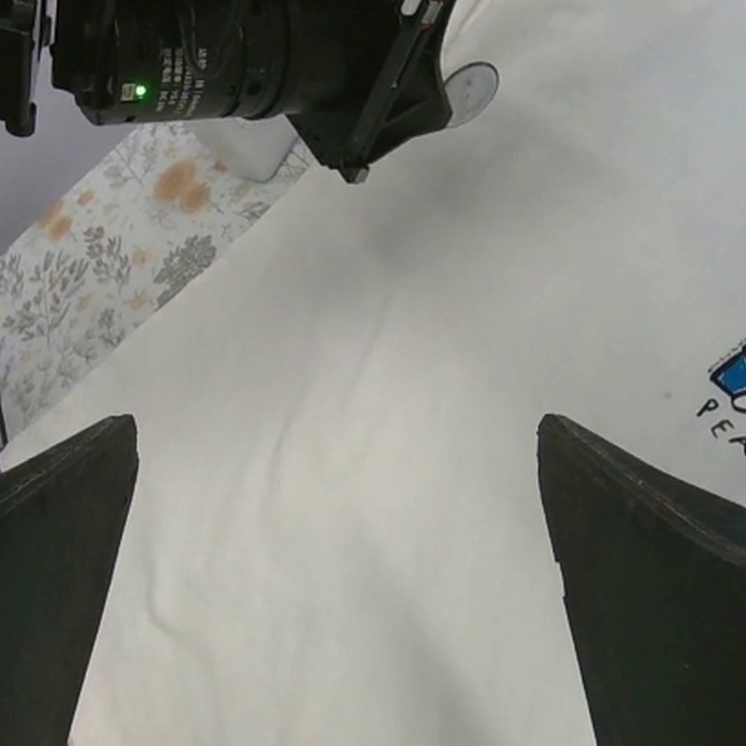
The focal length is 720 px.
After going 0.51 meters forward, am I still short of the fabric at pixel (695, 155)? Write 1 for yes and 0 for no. 0
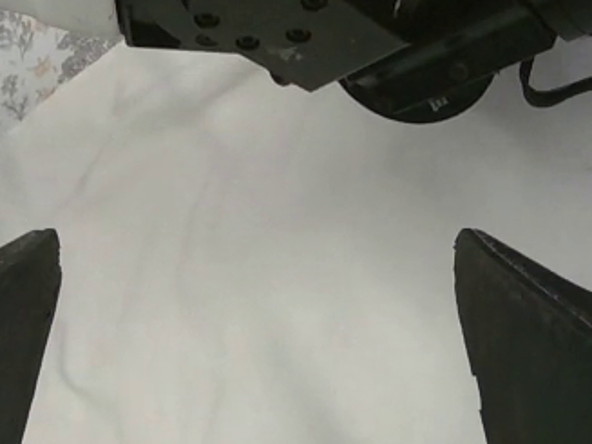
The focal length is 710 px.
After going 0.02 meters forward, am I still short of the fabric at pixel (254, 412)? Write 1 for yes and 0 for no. 1
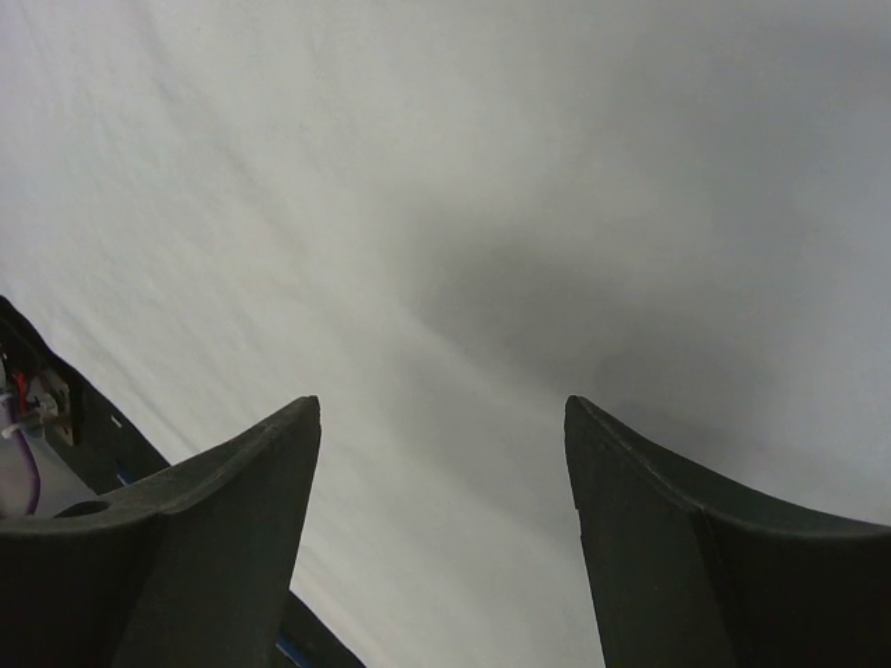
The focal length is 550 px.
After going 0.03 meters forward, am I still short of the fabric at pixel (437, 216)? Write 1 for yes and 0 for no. 1
